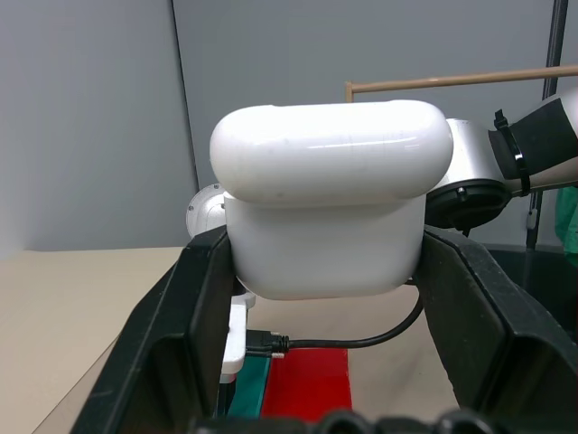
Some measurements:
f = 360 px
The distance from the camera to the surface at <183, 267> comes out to 7.3 cm.
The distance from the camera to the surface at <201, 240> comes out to 8.4 cm.
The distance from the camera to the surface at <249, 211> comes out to 8.3 cm.
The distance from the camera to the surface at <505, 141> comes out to 26.5 cm.
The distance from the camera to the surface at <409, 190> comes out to 7.5 cm.
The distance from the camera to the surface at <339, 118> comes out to 7.3 cm.
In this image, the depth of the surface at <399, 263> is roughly 8.8 cm.
